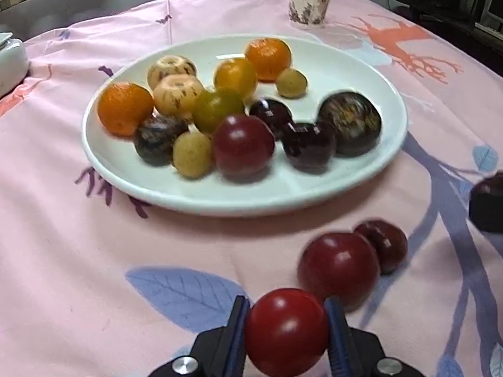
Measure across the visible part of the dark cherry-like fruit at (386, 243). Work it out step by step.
Real size ≈ 3.0 cm
Opposite edges: (370, 219), (400, 265)
Apparent size = √((400 − 370)² + (265 − 219)²) = 55 px
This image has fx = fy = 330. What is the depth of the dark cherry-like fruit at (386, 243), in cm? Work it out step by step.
Depth = focal length × real size ÷ apparent size = 330 × 3.0 ÷ 55 = 18.0 cm
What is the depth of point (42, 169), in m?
0.217
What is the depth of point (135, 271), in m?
0.168
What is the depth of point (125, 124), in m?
0.214
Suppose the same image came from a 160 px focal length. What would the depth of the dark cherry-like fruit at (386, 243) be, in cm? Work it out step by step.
Depth = focal length × real size ÷ apparent size = 160 × 3.0 ÷ 55 = 8.7 cm
